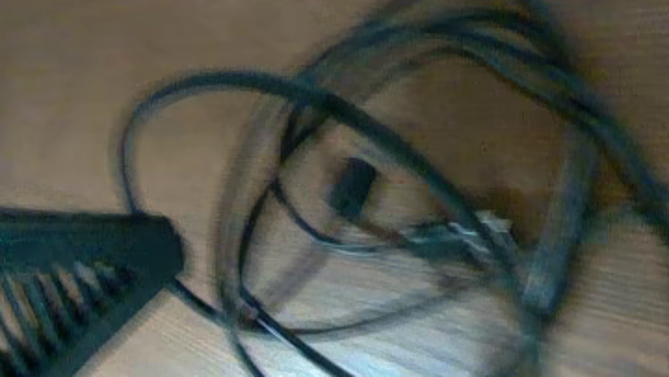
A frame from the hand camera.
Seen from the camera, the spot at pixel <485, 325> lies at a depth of seventeen centimetres.
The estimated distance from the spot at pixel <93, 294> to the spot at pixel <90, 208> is twenty-two centimetres.
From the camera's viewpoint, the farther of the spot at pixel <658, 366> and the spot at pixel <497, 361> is the spot at pixel <497, 361>.
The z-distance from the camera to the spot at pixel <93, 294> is fifteen centimetres.
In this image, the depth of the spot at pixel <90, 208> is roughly thirty-five centimetres.
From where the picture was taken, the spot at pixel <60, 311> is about fifteen centimetres away.
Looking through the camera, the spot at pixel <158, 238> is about sixteen centimetres away.
